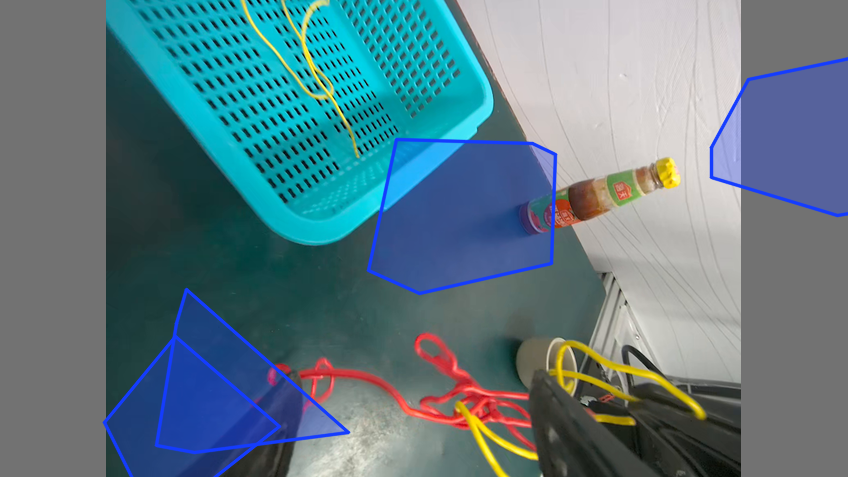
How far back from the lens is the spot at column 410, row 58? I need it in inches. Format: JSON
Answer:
{"result_in": 12.0}
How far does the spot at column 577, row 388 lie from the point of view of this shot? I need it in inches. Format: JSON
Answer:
{"result_in": 17.6}
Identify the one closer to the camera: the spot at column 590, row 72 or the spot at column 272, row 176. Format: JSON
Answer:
{"result": "spot at column 272, row 176"}
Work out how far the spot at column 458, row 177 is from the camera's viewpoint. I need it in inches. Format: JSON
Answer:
{"result_in": 15.3}
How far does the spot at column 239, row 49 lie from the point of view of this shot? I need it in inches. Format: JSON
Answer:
{"result_in": 9.6}
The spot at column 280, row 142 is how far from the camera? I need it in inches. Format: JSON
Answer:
{"result_in": 9.8}
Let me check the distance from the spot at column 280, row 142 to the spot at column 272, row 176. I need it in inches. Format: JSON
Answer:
{"result_in": 1.3}
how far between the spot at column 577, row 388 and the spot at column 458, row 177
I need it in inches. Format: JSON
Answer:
{"result_in": 14.2}
